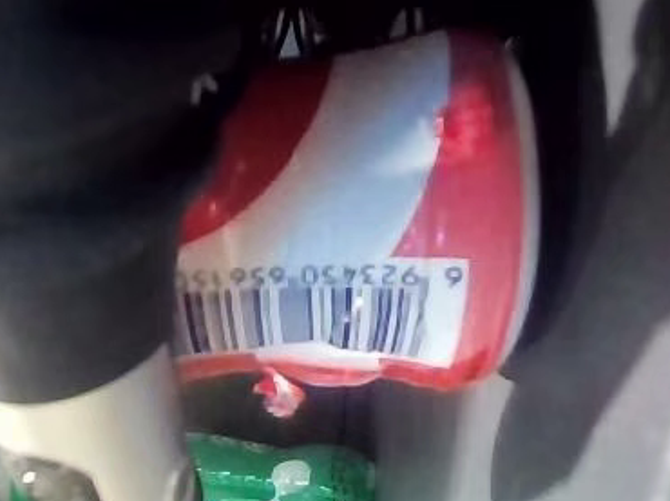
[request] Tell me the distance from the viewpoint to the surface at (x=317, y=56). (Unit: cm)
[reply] About 9.7cm.
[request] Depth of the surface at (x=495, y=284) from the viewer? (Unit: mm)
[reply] About 87mm.
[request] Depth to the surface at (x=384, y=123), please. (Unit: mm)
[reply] About 86mm.
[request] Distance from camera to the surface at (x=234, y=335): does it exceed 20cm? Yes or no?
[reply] No.
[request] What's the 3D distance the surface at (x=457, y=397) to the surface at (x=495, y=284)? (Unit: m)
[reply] About 0.068m.
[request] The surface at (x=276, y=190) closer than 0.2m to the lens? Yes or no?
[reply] Yes.
